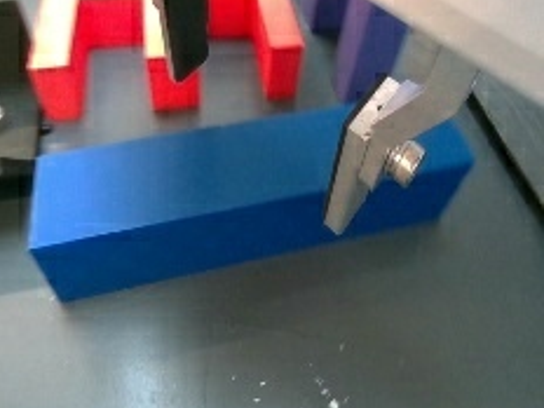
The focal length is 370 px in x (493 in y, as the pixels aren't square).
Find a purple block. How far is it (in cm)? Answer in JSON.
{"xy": [369, 43], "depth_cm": 20.9}
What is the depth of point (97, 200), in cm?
15.2
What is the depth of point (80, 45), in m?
0.232
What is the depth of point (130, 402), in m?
0.152
